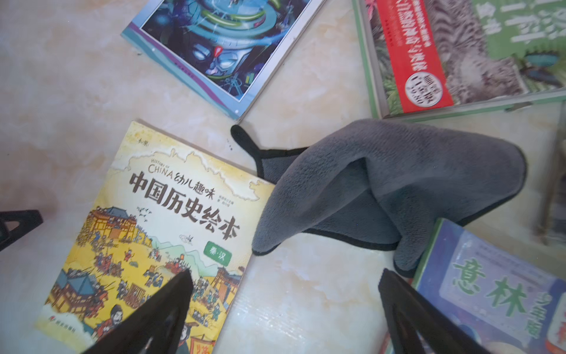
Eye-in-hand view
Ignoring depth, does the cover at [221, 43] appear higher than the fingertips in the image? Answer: yes
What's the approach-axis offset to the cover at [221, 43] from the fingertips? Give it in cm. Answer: 22.1 centimetres
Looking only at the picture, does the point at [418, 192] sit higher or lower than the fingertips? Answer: higher
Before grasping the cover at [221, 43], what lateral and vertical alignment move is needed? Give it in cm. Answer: left by 7.7 centimetres, up by 11.3 centimetres
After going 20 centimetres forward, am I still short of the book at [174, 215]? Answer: no
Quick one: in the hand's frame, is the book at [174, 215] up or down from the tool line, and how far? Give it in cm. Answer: down by 5.3 centimetres
